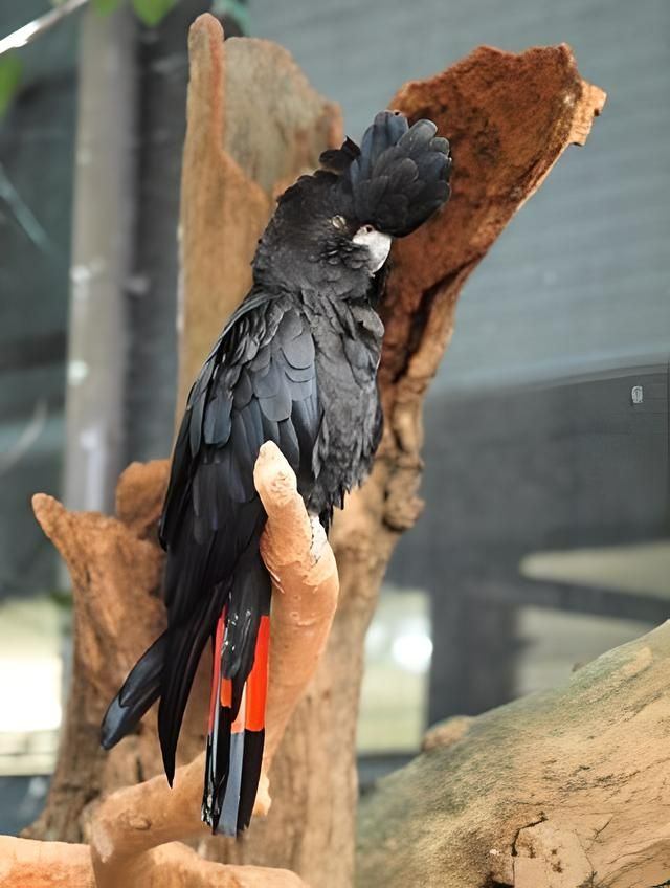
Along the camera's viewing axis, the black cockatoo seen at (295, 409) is 1041 millimeters out.
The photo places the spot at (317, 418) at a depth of 1052 millimeters.
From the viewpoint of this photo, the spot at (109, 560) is 1189 millimeters away.
